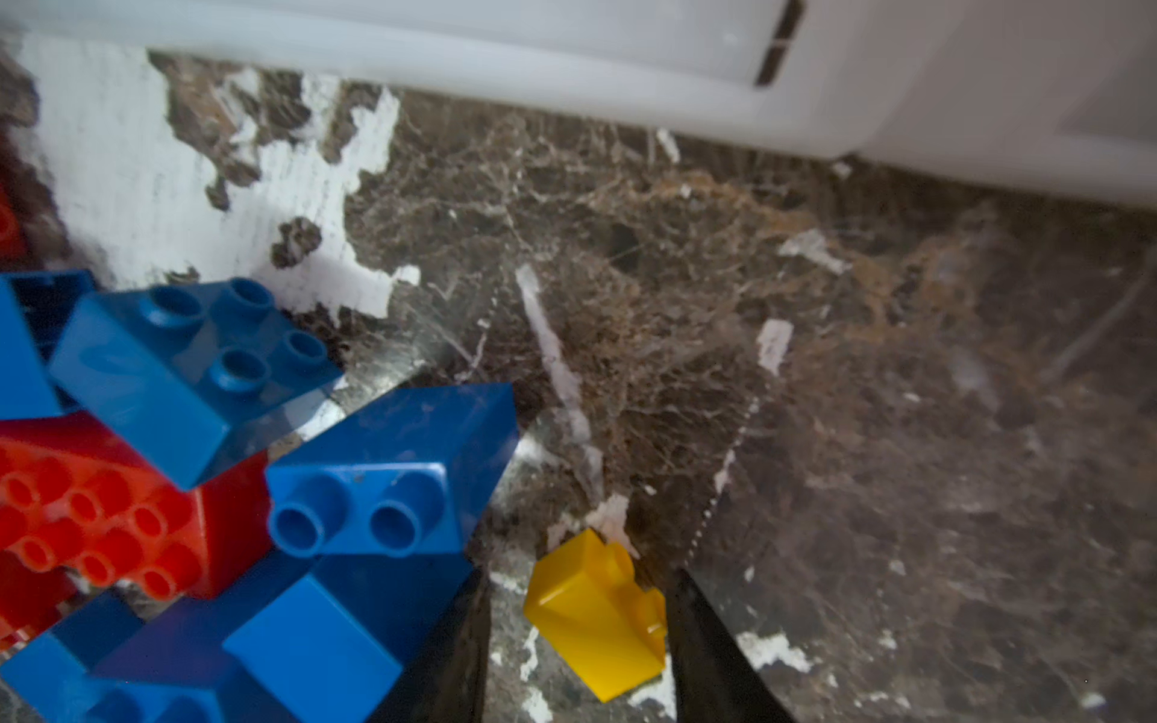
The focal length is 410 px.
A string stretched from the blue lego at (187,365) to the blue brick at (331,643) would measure 2.3 inches.
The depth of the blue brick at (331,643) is 3.3 inches.
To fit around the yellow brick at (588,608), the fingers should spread 0.9 inches.
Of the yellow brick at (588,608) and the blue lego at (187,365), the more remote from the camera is the yellow brick.
